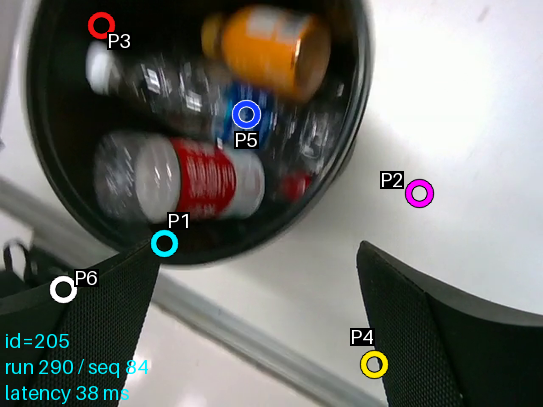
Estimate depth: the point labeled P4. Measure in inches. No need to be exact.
17in.
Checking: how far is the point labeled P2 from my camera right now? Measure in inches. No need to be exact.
16in.
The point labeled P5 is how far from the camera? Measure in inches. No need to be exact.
11in.
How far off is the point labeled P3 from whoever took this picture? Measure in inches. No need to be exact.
10in.
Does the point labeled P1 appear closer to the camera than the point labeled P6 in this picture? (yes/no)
No.
